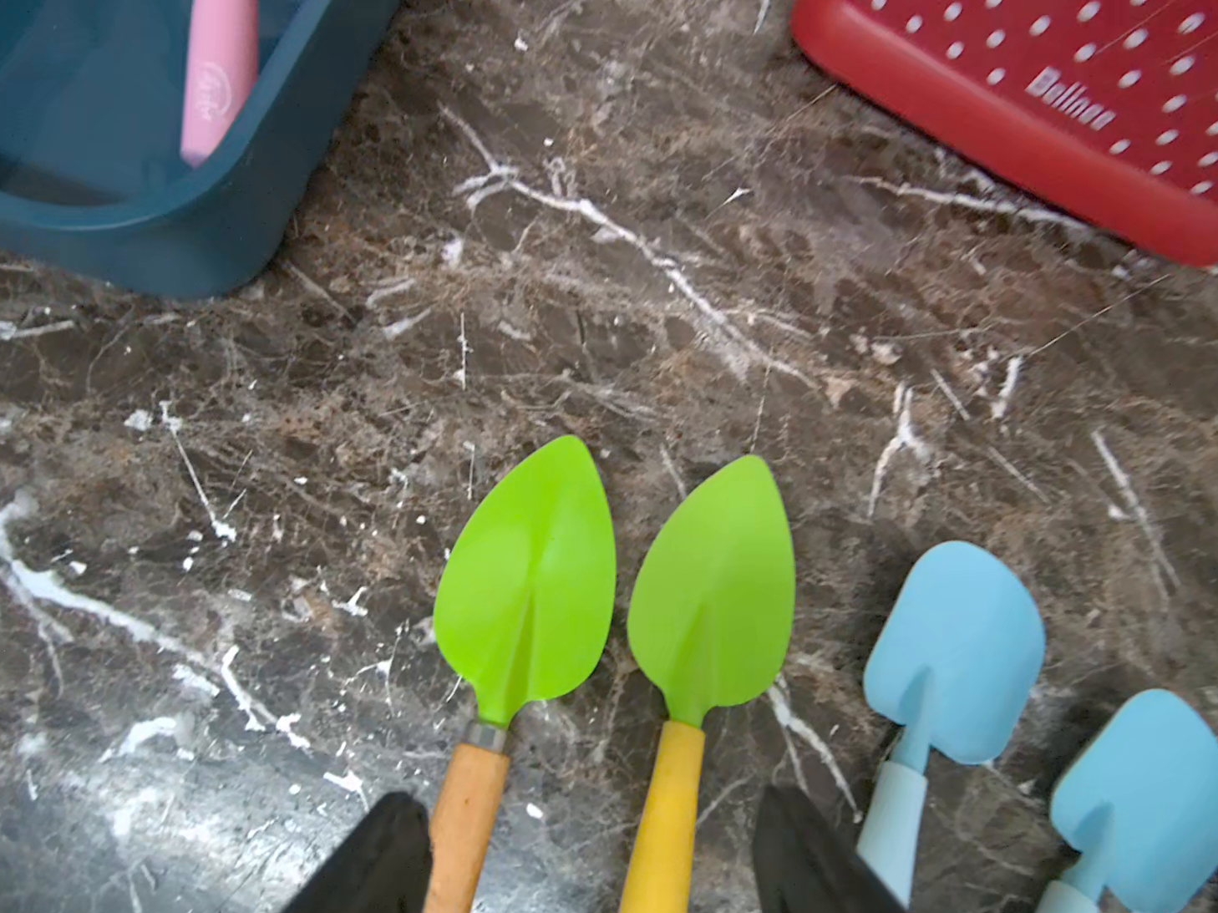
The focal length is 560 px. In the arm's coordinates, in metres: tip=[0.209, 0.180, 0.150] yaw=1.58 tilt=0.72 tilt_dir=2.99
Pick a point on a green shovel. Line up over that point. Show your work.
Green shovel: pixel (530, 572)
Spot straight below the gripper: (544, 719)
Error right in the picture ≈ -0.007 m
Error up in the picture ≈ 0.056 m
Picture right, in the arm's axes = (cos(yaw), sin(yaw)) = (cos(1.58), sin(1.58)) = (-0.009, 1.000)
Picture up, in the arm's axes = (-sin(yaw), cos(yaw)) = (-1.000, -0.009)
Move = error right × picture right + error up × picture up = -0.007 × (-0.009, 1.000) + 0.056 × (-1.000, -0.009) = (-0.056, -0.008) m
New position = tip + move = (0.209, 0.180) + (-0.056, -0.008) = (0.153, 0.172) m
Distance to move = √((-0.056)² + (-0.008)²) = 0.057 m
Already lined up (within 0.02 m)? 0.057 ≥ 0.02, so no
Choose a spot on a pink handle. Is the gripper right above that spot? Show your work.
Pink handle: pixel (224, 32)
Spot straight below the gripper: (544, 719)
Error right in the picture ≈ -0.140 m
Error up in the picture ≈ 0.249 m
Picture right, in the arm's axes = (cos(yaw), sin(yaw)) = (cos(1.58), sin(1.58)) = (-0.009, 1.000)
Picture up, in the arm's axes = (-sin(yaw), cos(yaw)) = (-1.000, -0.009)
Move = error right × picture right + error up × picture up = -0.140 × (-0.009, 1.000) + 0.249 × (-1.000, -0.009) = (-0.248, -0.142) m
New position = tip + move = (0.209, 0.180) + (-0.248, -0.142) = (-0.039, 0.038) m
Distance to move = √((-0.248)² + (-0.142)²) = 0.286 m
Lined up (within 0.02 m)? 0.286 ≥ 0.02, so no
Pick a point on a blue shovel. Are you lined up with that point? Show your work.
Blue shovel: pixel (959, 652)
Spot straight below the gripper: (544, 719)
Error right in the picture ≈ 0.181 m
Error up in the picture ≈ 0.027 m
Picture right, in the arm's axes = (cos(yaw), sin(yaw)) = (cos(1.58), sin(1.58)) = (-0.009, 1.000)
Picture up, in the arm's axes = (-sin(yaw), cos(yaw)) = (-1.000, -0.009)
Move = error right × picture right + error up × picture up = 0.181 × (-0.009, 1.000) + 0.027 × (-1.000, -0.009) = (-0.029, 0.181) m
New position = tip + move = (0.209, 0.180) + (-0.029, 0.181) = (0.180, 0.361) m
Distance to move = √((-0.029)² + 0.181²) = 0.183 m
Lined up (within 0.02 m)? 0.183 ≥ 0.02, so no
